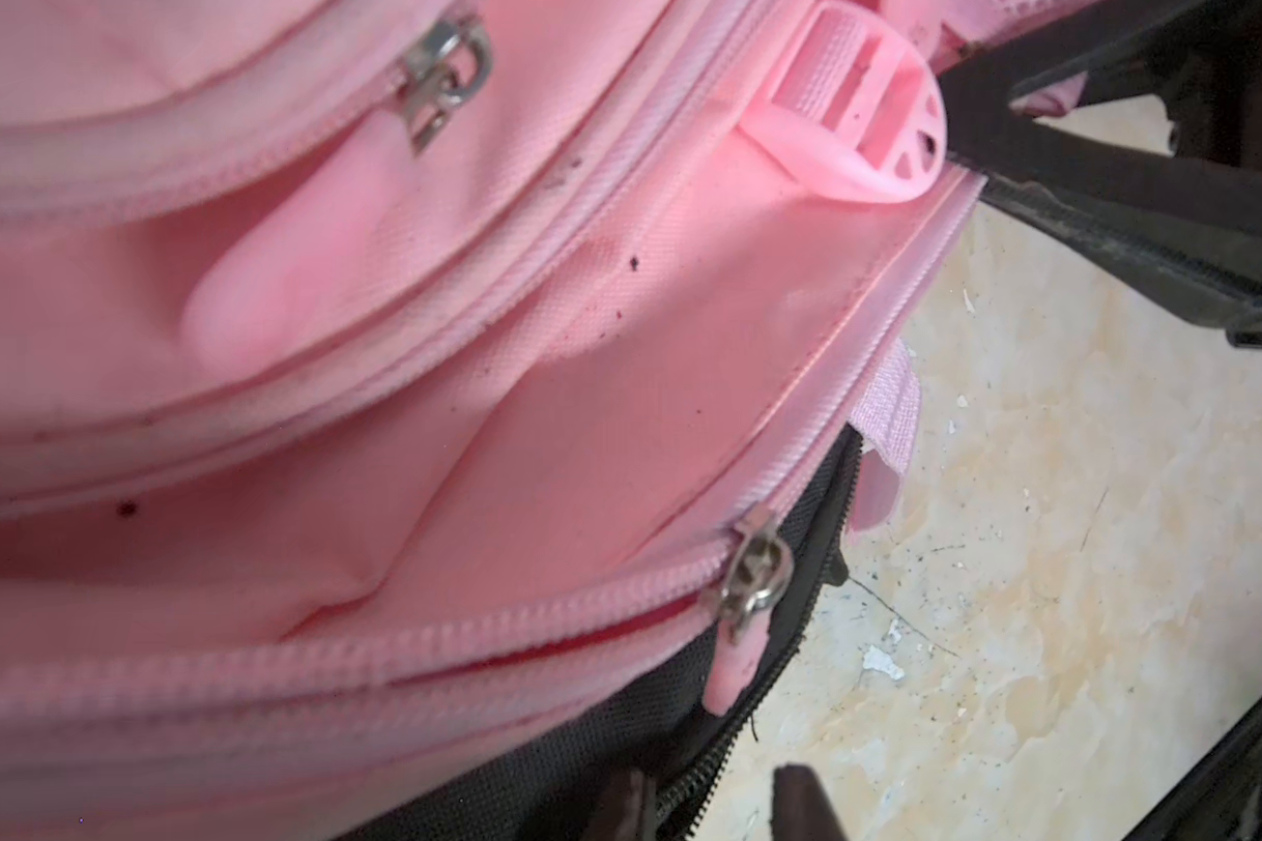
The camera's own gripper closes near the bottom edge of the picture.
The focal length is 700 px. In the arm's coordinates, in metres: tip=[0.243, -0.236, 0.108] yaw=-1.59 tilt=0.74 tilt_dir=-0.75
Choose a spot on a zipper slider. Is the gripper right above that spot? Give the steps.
Zipper slider: at (750, 574)
Spot straight below the gripper: (505, 656)
Offset right in the image ≈ 0.008 m
Offset up in the image ≈ 0.031 m
Image right, in the arm's axes = (cos(yaw), sin(yaw)) = (cos(-1.59), sin(-1.59)) = (-0.019, -1.000)
Image up, in the arm's axes = (-sin(yaw), cos(yaw)) = (1.000, -0.019)
Move = offset right * image right + offset up * image up = 0.008 * (-0.019, -1.000) + 0.031 * (1.000, -0.019) = (0.031, -0.009) m
Goal = tip + move = (0.243, -0.236) + (0.031, -0.009) = (0.274, -0.245) m
Length of the move = sqrt(0.031^2 + (-0.009)^2) = 0.032 m
Lined up (within 0.02 m)? 0.032 >= 0.02, so no
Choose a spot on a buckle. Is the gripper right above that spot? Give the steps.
Buckle: at (858, 106)
Spot straight below the gripper: (505, 656)
Offset right in the image ≈ 0.038 m
Offset up in the image ≈ 0.107 m
Image right, in the arm's axes = (cos(yaw), sin(yaw)) = (cos(-1.59), sin(-1.59)) = (-0.019, -1.000)
Image up, in the arm's axes = (-sin(yaw), cos(yaw)) = (1.000, -0.019)
Move = offset right * image right + offset up * image up = 0.038 * (-0.019, -1.000) + 0.107 * (1.000, -0.019) = (0.106, -0.040) m
Goal = tip + move = (0.243, -0.236) + (0.106, -0.040) = (0.349, -0.276) m
Length of the move = sqrt(0.106^2 + (-0.040)^2) = 0.113 m
Lined up (within 0.02 m)? 0.113 >= 0.02, so no
